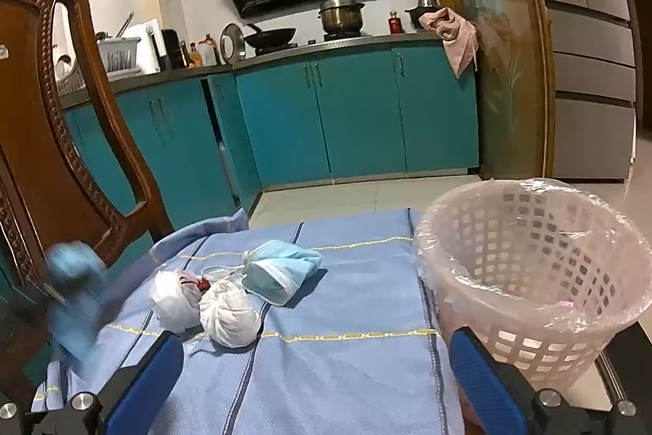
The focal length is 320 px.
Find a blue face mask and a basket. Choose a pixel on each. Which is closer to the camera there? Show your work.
Blue face mask: pixel (277, 268), depth ≈ 33.2 cm
Basket: pixel (535, 263), depth ≈ 39.8 cm
Compare the depths: 33.2 < 39.8
Closer: blue face mask
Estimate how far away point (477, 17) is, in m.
1.15
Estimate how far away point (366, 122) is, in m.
1.60
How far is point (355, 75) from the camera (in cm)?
147.7
